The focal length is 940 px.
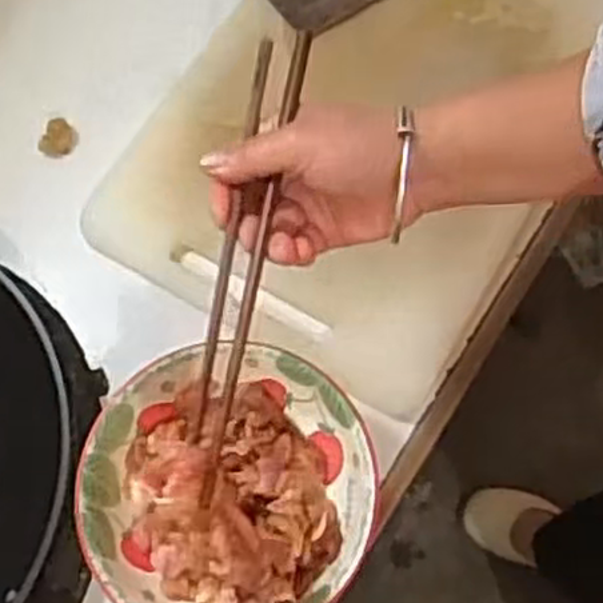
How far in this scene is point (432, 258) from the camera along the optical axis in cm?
66.5

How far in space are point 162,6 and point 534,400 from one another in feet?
2.577

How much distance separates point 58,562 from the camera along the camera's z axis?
1.996 ft

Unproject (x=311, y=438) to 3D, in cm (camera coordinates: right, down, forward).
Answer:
(0.6, 8.7, 61.3)

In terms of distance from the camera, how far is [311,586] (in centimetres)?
55.8

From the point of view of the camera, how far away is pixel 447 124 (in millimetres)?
449

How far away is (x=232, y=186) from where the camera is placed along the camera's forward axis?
0.478m

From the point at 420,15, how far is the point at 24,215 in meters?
0.342

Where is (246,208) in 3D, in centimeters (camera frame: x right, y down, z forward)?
(-2.9, -4.8, 48.2)

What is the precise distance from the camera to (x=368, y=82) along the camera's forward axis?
0.716m

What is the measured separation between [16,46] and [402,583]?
0.927 metres

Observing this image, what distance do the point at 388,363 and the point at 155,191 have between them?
0.210 m

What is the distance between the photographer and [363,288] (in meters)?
0.663

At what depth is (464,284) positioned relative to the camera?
0.663 m

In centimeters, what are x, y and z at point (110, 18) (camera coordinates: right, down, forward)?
(-16.3, -24.1, 77.7)

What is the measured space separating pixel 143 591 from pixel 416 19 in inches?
18.06

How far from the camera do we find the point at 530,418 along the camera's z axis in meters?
1.313
